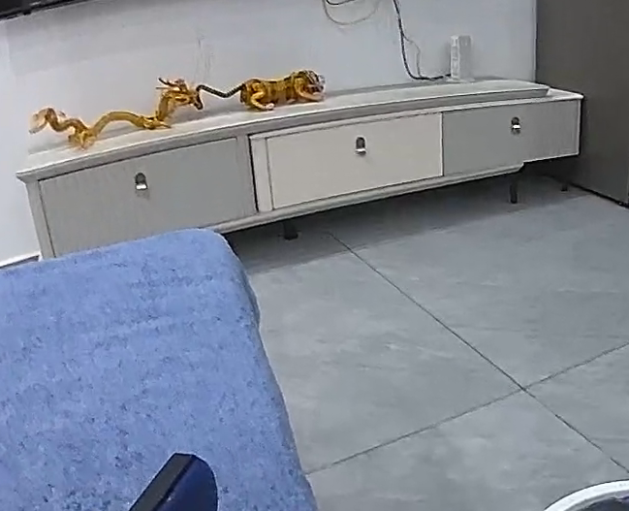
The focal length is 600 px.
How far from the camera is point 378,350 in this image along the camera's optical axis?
1.250m

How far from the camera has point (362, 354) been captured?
124.0 cm

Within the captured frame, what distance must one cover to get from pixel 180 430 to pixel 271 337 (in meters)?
1.024

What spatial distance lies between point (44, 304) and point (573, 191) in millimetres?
2035

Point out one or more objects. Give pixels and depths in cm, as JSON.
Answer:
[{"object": "blue fluffy cloth", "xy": [8, 474], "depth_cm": 30.6}, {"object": "TV stand", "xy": [308, 169], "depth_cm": 172.0}]

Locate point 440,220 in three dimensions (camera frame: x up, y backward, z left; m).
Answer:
(0.115, -1.912, -0.408)

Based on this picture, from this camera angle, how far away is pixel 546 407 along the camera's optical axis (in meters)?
1.002

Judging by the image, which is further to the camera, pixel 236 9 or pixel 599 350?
pixel 236 9

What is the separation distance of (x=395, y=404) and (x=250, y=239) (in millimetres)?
984

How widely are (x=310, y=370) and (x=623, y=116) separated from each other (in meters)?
1.411

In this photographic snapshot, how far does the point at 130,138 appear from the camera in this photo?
62.59 inches

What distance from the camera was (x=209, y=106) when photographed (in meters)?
1.750

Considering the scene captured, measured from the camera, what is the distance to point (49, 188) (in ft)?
4.785

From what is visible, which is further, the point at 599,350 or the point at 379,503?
the point at 599,350

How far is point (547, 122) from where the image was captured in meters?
1.950

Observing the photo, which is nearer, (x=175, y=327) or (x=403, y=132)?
(x=175, y=327)

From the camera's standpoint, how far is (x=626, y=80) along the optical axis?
176.0 centimetres

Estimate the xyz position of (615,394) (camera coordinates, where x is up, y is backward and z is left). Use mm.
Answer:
(-263, -1003, -564)
